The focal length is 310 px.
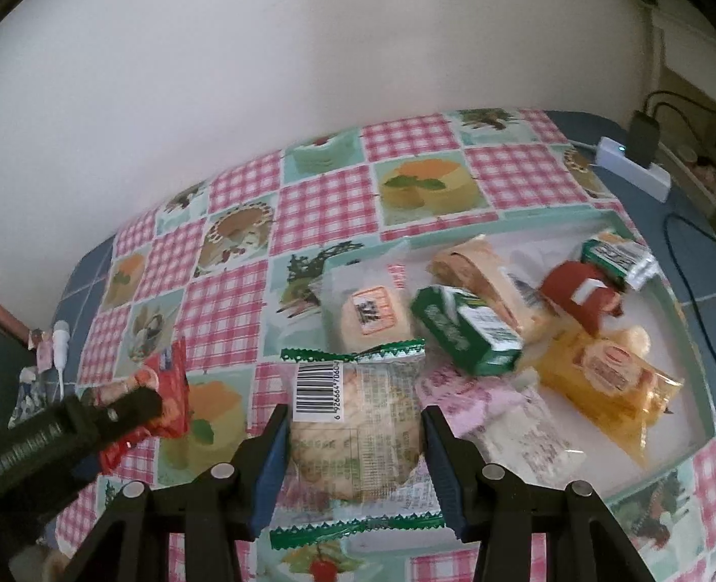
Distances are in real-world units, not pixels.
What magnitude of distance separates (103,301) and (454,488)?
587 mm

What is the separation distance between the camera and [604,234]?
0.709 ft

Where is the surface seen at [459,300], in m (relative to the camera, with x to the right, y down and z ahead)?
(0.062, 0.005, 0.185)

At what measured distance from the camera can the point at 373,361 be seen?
115mm

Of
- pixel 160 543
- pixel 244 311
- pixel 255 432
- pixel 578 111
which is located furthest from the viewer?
pixel 578 111

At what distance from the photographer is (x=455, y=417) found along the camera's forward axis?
154mm

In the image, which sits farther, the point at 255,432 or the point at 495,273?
the point at 255,432

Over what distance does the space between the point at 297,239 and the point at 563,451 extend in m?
0.31

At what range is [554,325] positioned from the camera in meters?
0.19

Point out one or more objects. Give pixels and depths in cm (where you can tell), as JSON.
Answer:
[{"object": "small green pack", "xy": [616, 256], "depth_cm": 18.9}, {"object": "yellow pack", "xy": [608, 378], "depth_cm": 13.5}, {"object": "pink wrapper", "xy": [471, 398], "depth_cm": 15.5}, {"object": "green carton", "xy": [466, 332], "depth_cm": 16.8}, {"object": "clear cracker packet", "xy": [356, 429]}, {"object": "round bun pack", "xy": [369, 312], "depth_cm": 20.2}]

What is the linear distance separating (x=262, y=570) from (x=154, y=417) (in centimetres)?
14.6

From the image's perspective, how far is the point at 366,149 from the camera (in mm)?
389

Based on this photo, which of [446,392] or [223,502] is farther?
[446,392]

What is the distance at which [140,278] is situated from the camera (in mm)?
403

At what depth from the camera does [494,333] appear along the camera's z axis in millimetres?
165

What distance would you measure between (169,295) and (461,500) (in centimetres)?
40.1

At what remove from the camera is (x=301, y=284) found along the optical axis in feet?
0.97

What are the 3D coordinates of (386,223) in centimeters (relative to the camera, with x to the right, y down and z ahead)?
(2.9, -6.9, 31.5)
